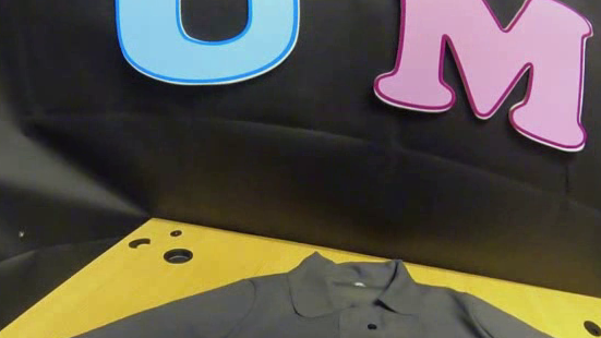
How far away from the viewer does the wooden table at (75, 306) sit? 40.4 centimeters
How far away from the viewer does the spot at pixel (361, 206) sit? 59.0 centimeters
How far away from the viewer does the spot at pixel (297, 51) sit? 48.3 centimeters
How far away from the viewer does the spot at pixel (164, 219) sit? 72.1 centimeters
